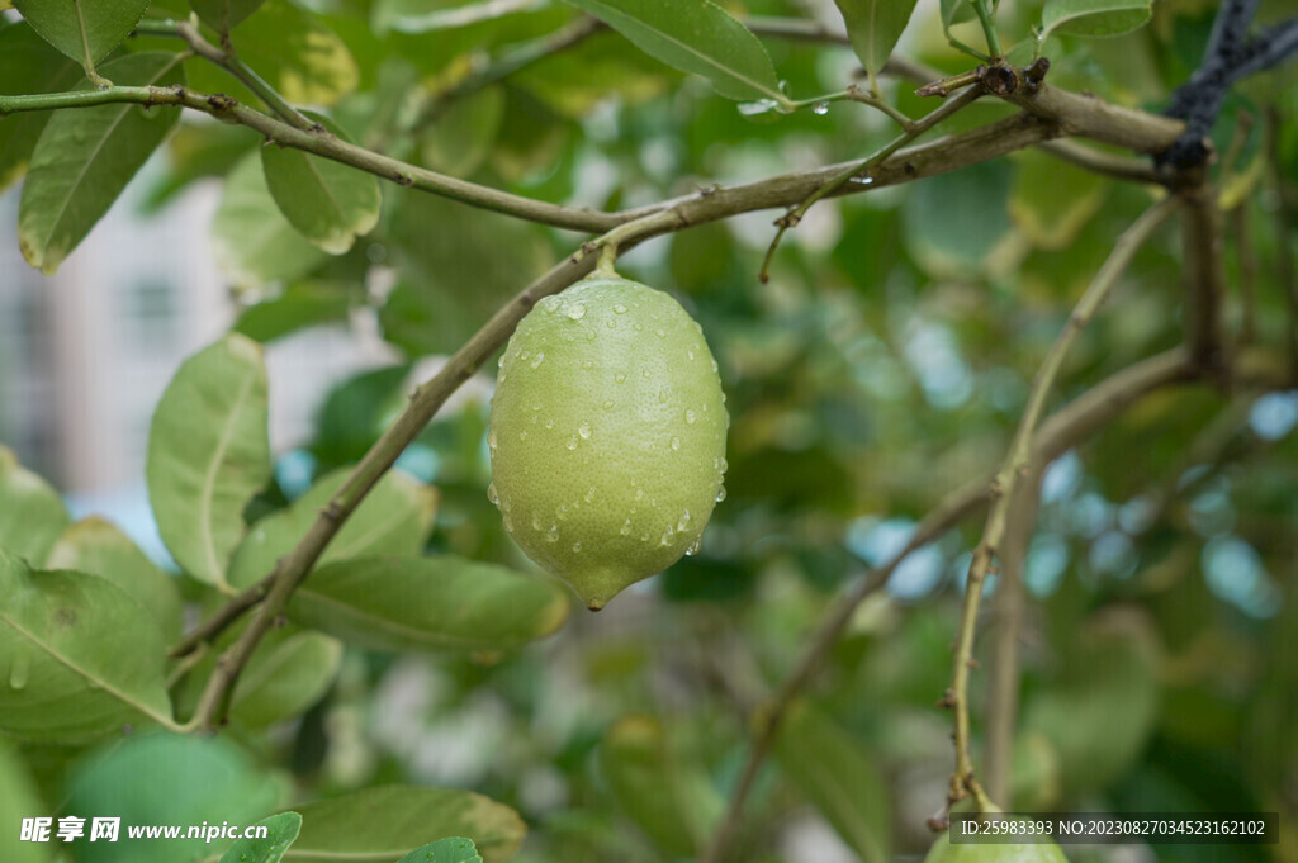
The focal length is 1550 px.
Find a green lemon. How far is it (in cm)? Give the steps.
Pixel: (606, 436)
Edges: (601, 607), (611, 278)
Apparent size = √((611 − 601)² + (607 − 278)²) = 329 px
Real size ≈ 6.9 cm
Distance = focal length × real size ÷ apparent size = 1550 × 6.9 ÷ 329 = 32.5 cm
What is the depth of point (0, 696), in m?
0.348
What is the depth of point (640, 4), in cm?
35.1
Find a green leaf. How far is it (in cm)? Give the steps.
Pixel: (429, 603)
Edges: (290, 601), (565, 608)
Apparent size = √((565 − 290)² + (608 − 601)²) = 275 px
Real size ≈ 7.3 cm
Distance = focal length × real size ÷ apparent size = 1550 × 7.3 ÷ 275 = 41.1 cm
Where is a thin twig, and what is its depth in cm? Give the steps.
Pixel: (1008, 493)
Edges: (951, 800), (1157, 203)
Apparent size = √((1157 − 951)² + (800 − 203)²) = 632 px
Real size ≈ 15.3 cm
Distance = focal length × real size ÷ apparent size = 1550 × 15.3 ÷ 632 = 37.5 cm
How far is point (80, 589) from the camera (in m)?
0.357
